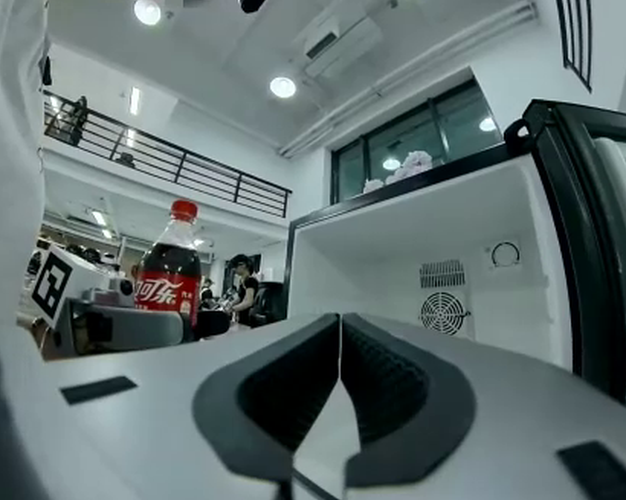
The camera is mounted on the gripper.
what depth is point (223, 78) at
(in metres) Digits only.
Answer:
3.41
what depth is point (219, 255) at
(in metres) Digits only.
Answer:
6.86
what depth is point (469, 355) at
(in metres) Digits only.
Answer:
0.07
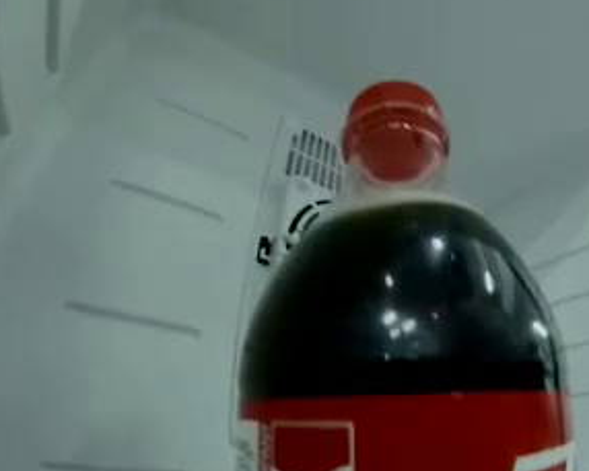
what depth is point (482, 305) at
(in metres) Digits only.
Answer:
0.05
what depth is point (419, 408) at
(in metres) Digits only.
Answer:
0.05
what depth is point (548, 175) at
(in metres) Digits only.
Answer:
0.25
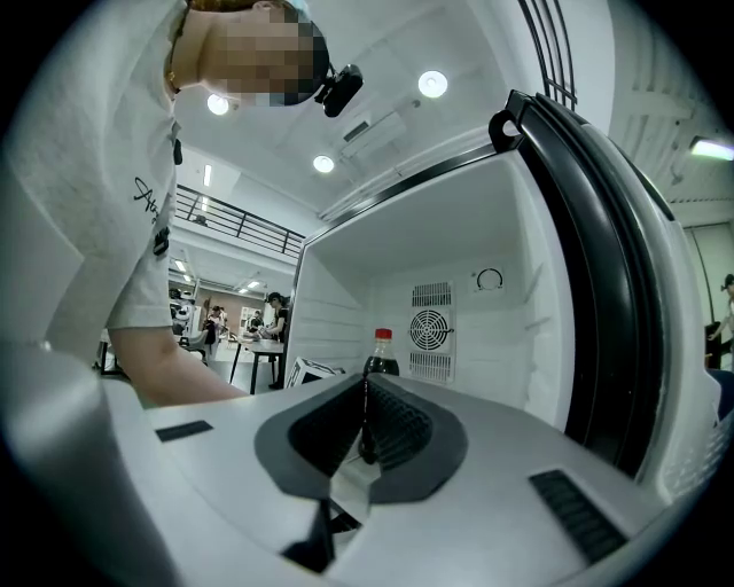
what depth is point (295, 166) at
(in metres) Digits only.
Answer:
3.48
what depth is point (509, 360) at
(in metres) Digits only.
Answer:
0.24
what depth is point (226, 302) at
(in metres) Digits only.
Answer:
5.24
